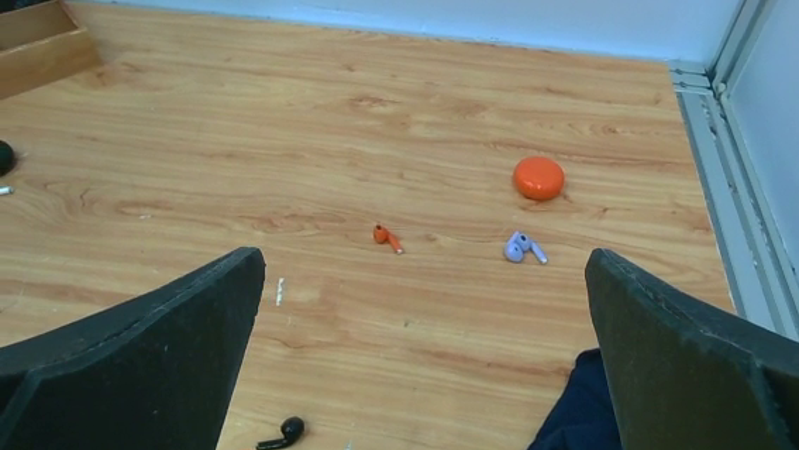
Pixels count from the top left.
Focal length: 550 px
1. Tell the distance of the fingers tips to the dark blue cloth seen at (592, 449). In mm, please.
233 millimetres.
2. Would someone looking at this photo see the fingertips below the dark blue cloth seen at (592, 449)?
No.
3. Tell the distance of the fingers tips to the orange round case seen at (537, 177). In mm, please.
390 millimetres.
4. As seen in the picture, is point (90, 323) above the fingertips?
No.
